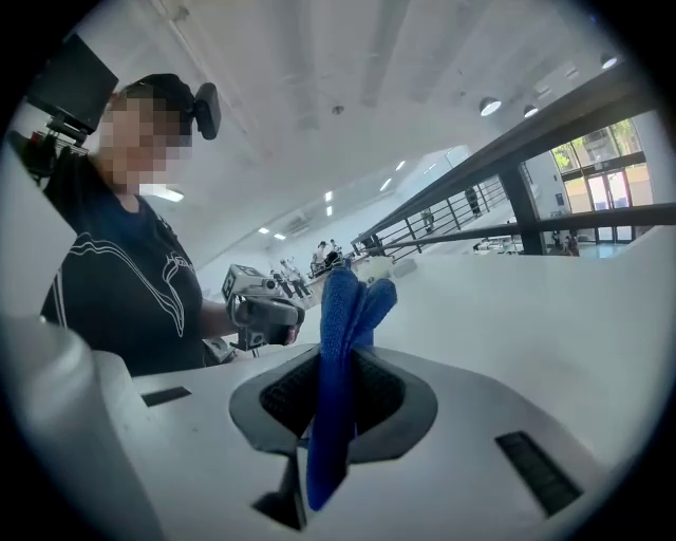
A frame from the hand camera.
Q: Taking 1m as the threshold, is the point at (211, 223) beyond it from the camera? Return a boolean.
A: True
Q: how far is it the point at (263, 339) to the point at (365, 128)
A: Roughly 4.38m.
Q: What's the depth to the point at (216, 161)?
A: The point at (216, 161) sits about 2.32m away.
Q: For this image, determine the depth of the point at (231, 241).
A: Estimated at 3.39m.
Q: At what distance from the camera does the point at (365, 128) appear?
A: That's 2.96m.
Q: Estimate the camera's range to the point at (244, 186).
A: I'd estimate 2.97m.
